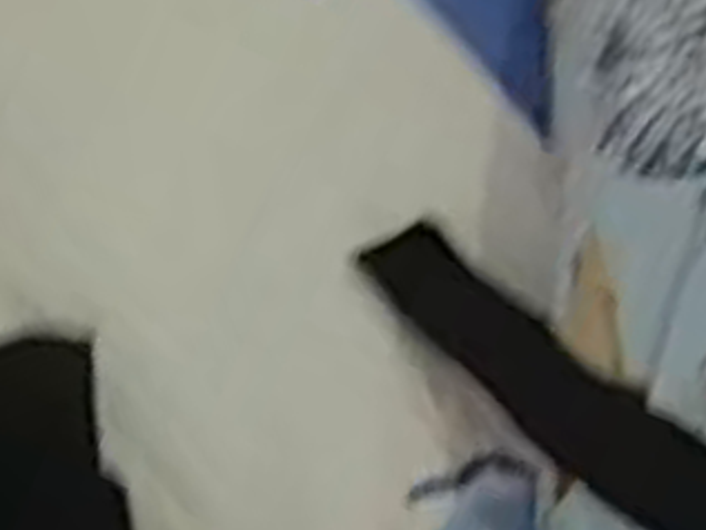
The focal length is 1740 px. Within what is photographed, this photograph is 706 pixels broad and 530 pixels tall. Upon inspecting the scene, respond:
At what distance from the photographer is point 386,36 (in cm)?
65.1

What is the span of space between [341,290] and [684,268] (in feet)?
0.538

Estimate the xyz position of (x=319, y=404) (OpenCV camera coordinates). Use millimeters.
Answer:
(-13, 51, 635)

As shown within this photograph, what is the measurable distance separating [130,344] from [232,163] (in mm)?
77

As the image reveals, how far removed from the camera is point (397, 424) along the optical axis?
633 mm

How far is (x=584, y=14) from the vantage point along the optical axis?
57.6 centimetres

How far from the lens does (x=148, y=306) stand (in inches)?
25.13

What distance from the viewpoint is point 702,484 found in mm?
473

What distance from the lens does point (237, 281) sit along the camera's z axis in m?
0.639

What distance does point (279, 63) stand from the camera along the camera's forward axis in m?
0.651

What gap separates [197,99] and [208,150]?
20mm

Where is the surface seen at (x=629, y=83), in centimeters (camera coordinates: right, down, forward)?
(8.2, -5.5, 53.7)

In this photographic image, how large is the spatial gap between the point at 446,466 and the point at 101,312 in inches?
5.40

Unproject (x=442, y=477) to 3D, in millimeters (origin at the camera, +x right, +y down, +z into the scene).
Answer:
(31, 76, 627)

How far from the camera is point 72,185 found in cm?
64.0

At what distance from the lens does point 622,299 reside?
0.526 meters
